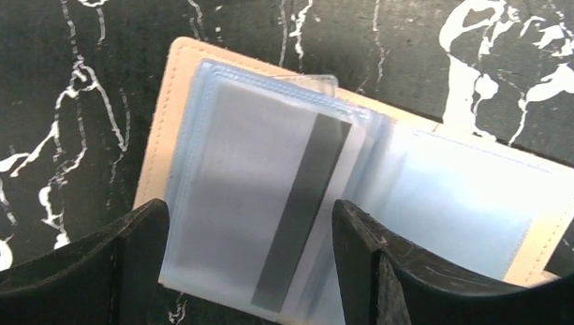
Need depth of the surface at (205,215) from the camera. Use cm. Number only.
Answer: 17.0
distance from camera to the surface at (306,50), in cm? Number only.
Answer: 15.1
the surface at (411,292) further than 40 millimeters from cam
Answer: Yep.
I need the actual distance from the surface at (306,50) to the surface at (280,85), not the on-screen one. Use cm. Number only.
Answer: 1.6
